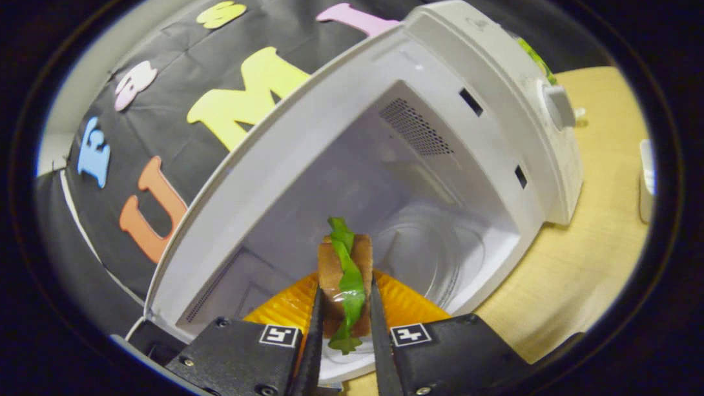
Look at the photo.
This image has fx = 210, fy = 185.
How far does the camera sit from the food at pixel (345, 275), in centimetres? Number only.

11.5

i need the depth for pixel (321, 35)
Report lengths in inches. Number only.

16.3

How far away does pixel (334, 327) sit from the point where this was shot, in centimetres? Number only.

10.3

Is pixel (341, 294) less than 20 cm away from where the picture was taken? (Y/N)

Y

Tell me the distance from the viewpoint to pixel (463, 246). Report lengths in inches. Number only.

7.9

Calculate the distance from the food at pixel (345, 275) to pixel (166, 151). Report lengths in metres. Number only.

0.598

